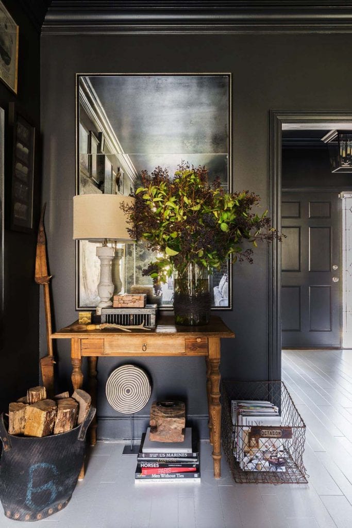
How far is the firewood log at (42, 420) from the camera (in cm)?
167.8
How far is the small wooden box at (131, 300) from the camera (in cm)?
211.3
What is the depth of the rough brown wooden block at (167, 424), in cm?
211.3
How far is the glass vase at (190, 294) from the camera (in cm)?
208.4
